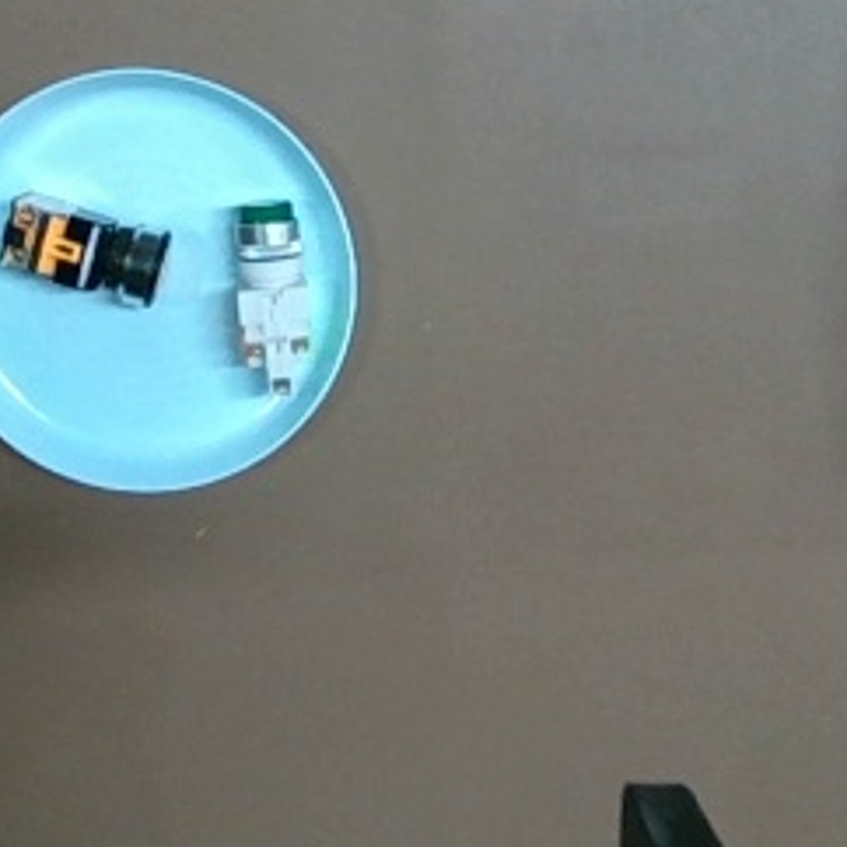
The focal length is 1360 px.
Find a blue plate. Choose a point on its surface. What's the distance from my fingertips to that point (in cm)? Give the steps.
Where the fingertips would meet: at (230, 817), depth ≈ 16.4 cm
Blue plate: at (131, 397), depth ≈ 60.6 cm
Ahead = object depth − fingertip depth = 60.6 − 16.4 = 44.2 cm
Right of the fingertips ≈ -7.2 cm
Down from the fingertips ≈ -2.1 cm
Distance = √(ahead² + right² + down²) = √(44.2² + (-7.2)² + (-2.1)²) = 44.8 cm
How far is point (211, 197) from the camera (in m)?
0.588
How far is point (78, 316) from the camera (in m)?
0.599
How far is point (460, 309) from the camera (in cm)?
60.1
